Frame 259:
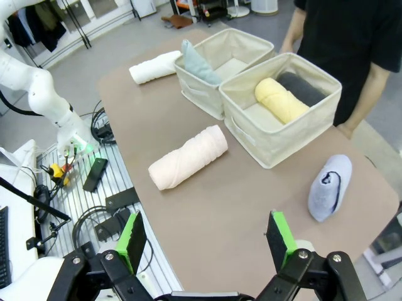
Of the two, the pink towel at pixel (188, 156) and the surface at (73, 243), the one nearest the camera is the pink towel at pixel (188, 156).
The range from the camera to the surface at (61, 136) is 87.3 cm.
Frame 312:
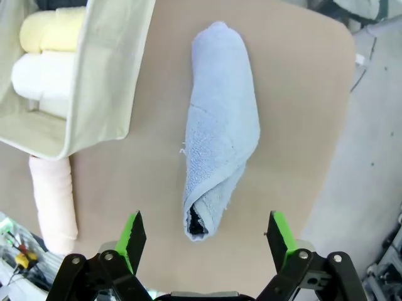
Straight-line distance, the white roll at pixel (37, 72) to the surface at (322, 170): 48.0 cm.
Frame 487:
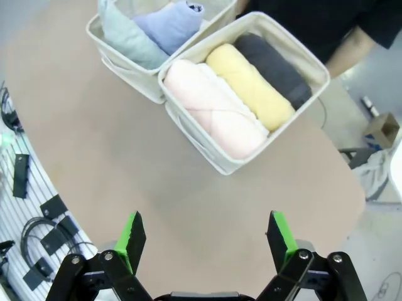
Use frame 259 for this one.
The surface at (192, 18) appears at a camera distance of 291.0 cm.
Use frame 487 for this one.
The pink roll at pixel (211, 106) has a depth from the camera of 37.7 cm.
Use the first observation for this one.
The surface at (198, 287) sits 46.1 cm from the camera.
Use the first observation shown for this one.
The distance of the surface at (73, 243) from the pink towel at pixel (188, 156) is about 57.8 cm.
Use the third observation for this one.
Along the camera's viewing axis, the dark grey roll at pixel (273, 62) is 45.7 cm out.
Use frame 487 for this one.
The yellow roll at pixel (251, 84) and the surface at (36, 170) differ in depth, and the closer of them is the yellow roll at pixel (251, 84).
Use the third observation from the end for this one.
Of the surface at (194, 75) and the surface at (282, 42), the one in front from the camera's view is the surface at (194, 75).
